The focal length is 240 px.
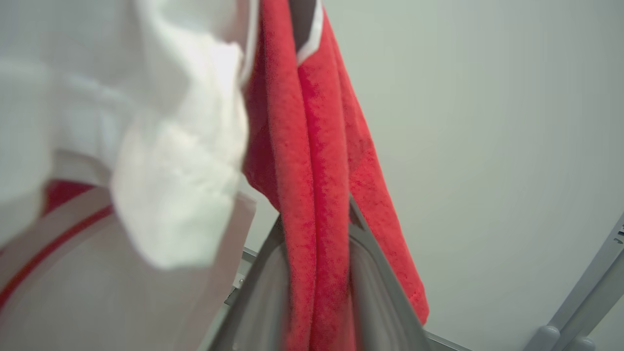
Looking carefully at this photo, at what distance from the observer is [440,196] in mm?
515

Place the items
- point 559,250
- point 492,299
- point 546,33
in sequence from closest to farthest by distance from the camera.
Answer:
1. point 546,33
2. point 559,250
3. point 492,299

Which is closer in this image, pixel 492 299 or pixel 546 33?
pixel 546 33

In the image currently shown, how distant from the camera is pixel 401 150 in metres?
0.52

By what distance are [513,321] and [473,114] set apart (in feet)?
1.55

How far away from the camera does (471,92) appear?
0.44 metres

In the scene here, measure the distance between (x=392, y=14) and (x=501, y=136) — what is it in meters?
0.31

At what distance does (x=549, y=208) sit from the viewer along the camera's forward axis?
43.6 centimetres

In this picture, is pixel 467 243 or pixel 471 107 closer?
pixel 471 107

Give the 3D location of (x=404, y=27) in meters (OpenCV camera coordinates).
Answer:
(0.180, -0.285, 0.453)

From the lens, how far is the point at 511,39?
39.5cm

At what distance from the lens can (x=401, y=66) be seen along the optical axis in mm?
476

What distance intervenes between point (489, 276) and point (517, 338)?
6.74 inches

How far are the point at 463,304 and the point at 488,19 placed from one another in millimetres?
603

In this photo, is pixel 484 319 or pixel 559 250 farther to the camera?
pixel 484 319

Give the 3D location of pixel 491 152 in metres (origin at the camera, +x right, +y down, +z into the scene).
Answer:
(0.348, -0.043, 0.455)

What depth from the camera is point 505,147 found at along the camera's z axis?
0.44m

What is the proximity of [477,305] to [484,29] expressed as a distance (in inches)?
22.97

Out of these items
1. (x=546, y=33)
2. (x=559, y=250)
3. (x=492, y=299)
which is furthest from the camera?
(x=492, y=299)

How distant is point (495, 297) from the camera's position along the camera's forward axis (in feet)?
1.70

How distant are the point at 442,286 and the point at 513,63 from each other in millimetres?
495

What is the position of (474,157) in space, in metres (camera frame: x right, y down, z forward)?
(0.324, -0.034, 0.468)

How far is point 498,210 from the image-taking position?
474 millimetres
